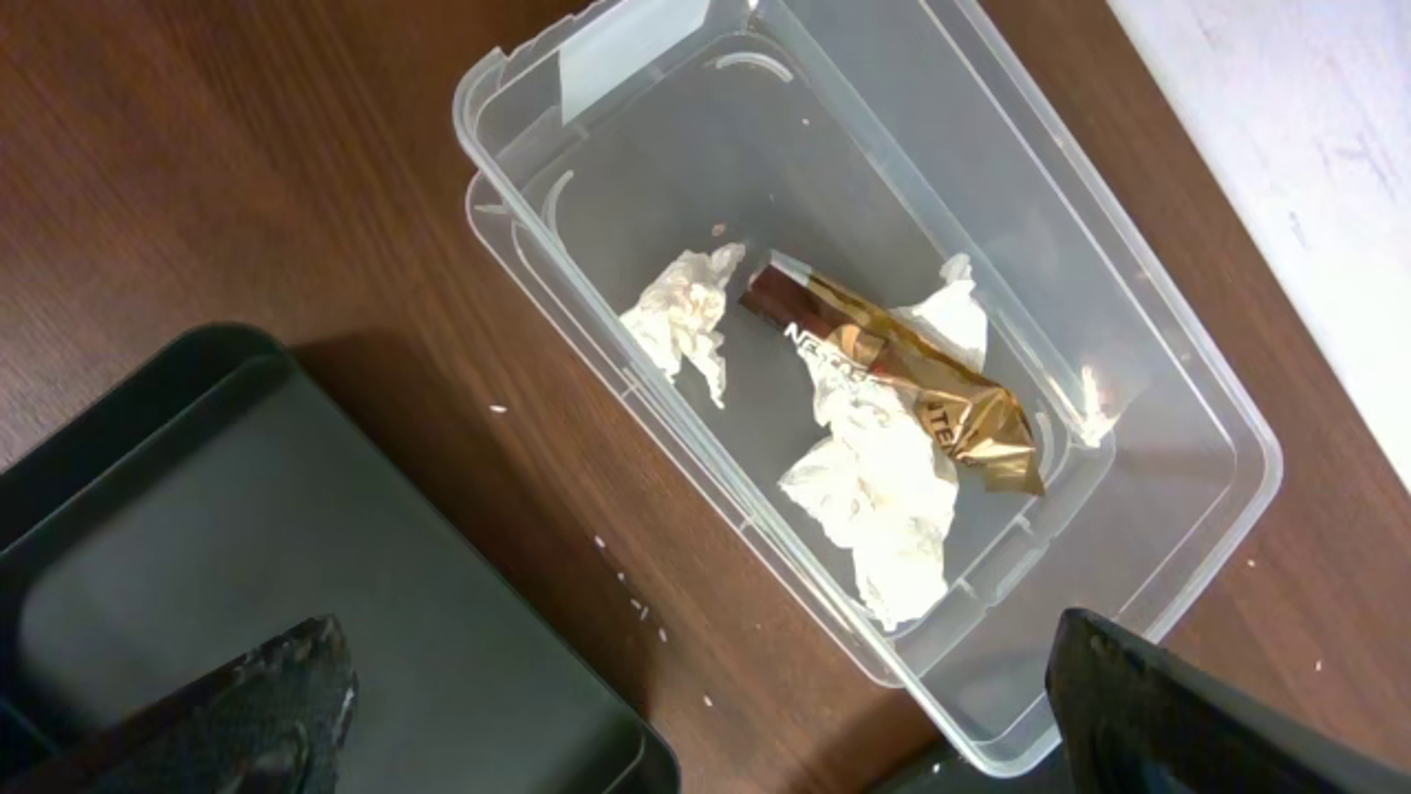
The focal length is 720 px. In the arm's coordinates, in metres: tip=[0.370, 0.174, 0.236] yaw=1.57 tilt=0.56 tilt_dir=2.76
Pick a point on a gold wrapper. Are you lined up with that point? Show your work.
Gold wrapper: at (973, 417)
Spot straight below the gripper: (586, 500)
Offset right in the picture ≈ 0.172 m
Offset up in the picture ≈ 0.040 m
Picture right, in the arm's axes = (cos(yaw), sin(yaw)) = (cos(1.57), sin(1.57)) = (0.001, 1.000)
Picture up, in the arm's axes = (-sin(yaw), cos(yaw)) = (-1.000, 0.001)
Move = offset right × picture right + offset up × picture up = 0.172 × (0.001, 1.000) + 0.040 × (-1.000, 0.001) = (-0.040, 0.172) m
Target = tip + move = (0.370, 0.174) + (-0.040, 0.172) = (0.330, 0.346) m
Length of the move = √((-0.040)² + 0.172²) = 0.177 m
Lined up (within 0.02 m)? 0.177 ≥ 0.02, so no
